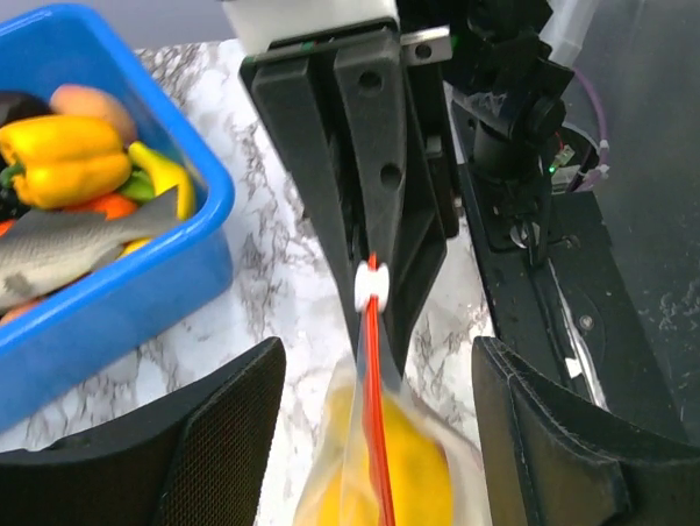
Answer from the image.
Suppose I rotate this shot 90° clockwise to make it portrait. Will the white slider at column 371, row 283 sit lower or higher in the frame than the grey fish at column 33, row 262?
lower
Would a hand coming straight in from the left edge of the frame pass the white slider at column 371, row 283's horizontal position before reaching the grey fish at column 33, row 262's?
no
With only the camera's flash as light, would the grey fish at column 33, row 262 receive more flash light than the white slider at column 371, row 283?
no
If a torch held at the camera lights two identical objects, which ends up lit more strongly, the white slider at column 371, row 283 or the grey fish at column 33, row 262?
the white slider
